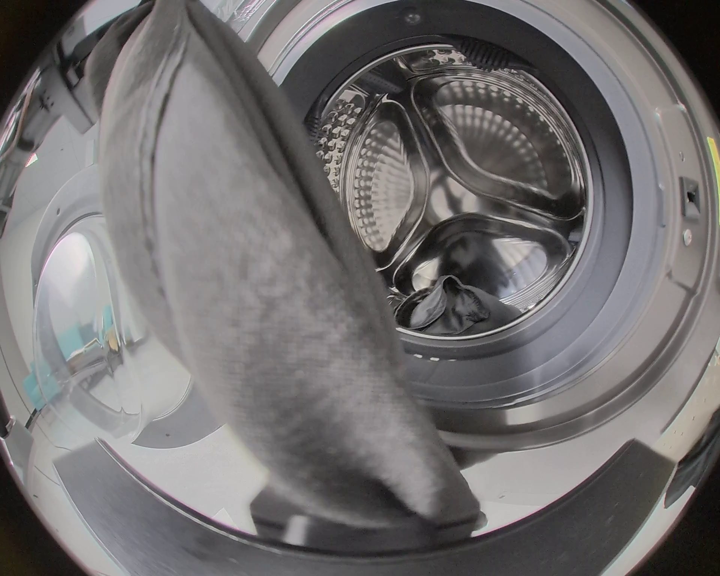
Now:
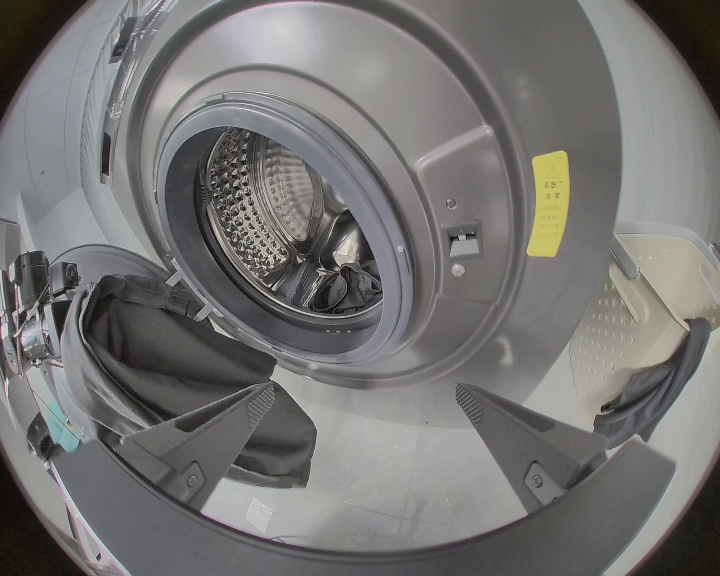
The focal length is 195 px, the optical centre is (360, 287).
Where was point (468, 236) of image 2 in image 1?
moved
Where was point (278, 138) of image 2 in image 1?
moved
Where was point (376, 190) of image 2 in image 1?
moved
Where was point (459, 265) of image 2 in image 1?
moved
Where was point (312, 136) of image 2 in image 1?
moved
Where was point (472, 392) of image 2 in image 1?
on the gripper
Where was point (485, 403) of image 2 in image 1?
on the gripper
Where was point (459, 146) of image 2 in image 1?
moved
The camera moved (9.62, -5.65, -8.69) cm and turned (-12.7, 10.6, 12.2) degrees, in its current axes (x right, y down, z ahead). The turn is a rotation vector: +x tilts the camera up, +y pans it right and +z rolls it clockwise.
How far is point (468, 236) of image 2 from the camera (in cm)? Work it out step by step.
Same point in image 1: it moved, so can't triangulate
Depth ~ 10.2 cm
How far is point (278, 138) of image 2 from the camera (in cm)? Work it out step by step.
Same point in image 1: it moved, so can't triangulate
Depth ~ 8.8 cm
